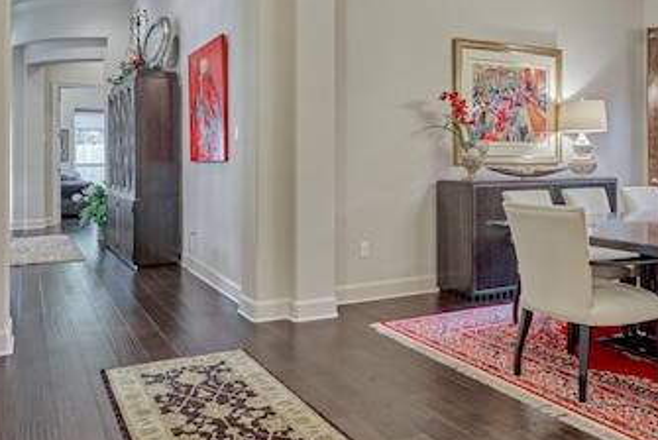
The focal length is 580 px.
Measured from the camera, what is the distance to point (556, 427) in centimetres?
243

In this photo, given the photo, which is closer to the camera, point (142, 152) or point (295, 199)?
point (295, 199)

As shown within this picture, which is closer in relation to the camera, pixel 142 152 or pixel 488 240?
pixel 488 240

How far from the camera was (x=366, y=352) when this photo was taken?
3329 mm

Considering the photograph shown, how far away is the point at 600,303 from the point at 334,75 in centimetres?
236

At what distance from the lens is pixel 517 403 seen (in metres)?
2.65

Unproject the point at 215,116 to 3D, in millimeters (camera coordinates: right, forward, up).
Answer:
(-954, 4718, 871)

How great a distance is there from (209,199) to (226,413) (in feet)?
9.18

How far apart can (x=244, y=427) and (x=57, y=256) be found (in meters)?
4.76

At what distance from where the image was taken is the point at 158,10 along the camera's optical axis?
6495 mm

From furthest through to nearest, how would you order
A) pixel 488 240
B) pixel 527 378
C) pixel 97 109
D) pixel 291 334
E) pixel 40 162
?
pixel 97 109 → pixel 40 162 → pixel 488 240 → pixel 291 334 → pixel 527 378

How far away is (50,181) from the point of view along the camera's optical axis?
946 centimetres

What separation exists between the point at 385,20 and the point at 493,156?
1.57m

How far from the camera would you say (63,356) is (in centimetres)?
320

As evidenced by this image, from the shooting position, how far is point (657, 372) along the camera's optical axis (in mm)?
2996

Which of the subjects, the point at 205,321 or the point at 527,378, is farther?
the point at 205,321

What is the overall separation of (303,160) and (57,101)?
7.61m

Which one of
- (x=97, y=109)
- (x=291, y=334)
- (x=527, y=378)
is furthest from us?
(x=97, y=109)

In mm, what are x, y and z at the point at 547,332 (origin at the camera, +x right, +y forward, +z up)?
(1326, 3642, -672)

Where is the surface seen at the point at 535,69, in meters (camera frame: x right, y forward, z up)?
(1.91, 5.28, 1.41)

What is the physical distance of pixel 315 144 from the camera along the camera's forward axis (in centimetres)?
388

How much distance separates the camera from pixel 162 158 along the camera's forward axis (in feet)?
19.4

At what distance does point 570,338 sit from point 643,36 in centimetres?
424
